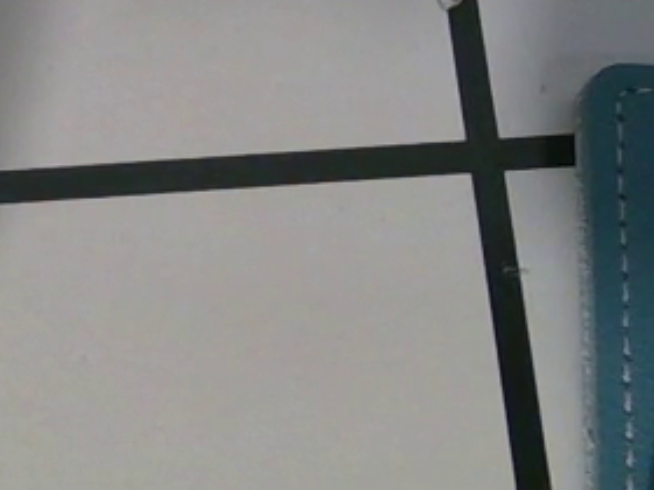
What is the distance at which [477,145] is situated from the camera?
4.45 inches

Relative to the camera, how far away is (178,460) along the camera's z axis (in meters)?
0.100

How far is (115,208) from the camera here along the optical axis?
0.341 ft

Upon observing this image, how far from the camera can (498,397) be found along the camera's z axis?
108 millimetres

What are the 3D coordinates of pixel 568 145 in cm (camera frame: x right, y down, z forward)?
(2.8, -1.2, 11.5)

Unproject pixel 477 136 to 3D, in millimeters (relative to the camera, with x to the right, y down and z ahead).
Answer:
(17, -13, 113)

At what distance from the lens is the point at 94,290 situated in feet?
0.334

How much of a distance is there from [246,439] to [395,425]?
1.7 cm

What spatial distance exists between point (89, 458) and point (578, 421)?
0.054 meters

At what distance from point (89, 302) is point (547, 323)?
2.04 inches

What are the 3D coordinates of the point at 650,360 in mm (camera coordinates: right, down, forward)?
(34, 12, 105)

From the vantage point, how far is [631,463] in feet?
0.342

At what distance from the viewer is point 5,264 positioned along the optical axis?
10.0 cm

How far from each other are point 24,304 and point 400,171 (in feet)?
0.151

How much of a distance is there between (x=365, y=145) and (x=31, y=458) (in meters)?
0.052

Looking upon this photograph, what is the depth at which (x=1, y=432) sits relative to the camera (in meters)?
0.097

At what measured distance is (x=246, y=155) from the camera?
0.108 meters
